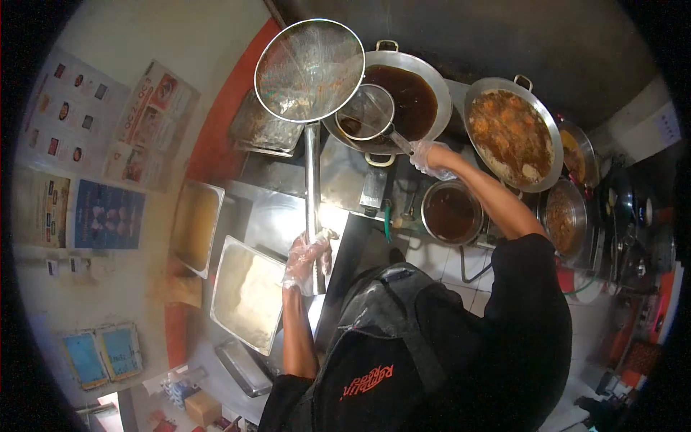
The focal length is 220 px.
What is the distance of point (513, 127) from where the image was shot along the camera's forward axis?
63.9 centimetres

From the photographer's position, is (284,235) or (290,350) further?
(284,235)

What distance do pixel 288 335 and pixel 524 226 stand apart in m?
0.500

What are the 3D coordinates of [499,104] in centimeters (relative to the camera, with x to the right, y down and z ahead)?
(58.7, -42.0, 65.7)

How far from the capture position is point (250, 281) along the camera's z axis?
2.390 feet

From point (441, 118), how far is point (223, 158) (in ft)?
3.173

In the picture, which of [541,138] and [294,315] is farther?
[541,138]

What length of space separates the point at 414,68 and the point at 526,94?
513 mm

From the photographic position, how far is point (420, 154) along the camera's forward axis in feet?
1.567

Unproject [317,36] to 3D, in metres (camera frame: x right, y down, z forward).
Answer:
(-0.092, -0.469, 0.459)

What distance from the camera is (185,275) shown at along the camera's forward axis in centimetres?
73.1

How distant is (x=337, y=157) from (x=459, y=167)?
651 mm

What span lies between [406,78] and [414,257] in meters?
1.127

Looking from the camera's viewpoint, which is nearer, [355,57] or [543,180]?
[355,57]

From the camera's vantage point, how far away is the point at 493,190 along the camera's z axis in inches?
13.91

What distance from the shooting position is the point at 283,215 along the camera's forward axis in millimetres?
747

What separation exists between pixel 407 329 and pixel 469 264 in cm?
130.0

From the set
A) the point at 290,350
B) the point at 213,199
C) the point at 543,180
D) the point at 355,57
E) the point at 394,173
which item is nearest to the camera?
the point at 290,350

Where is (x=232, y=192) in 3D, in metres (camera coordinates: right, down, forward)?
(-0.490, -0.073, 0.818)

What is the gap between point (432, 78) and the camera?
2.292 ft

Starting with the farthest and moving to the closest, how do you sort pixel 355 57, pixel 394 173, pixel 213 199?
pixel 394 173, pixel 213 199, pixel 355 57

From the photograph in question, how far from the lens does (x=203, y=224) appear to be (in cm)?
77.5

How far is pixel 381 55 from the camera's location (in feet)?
2.426
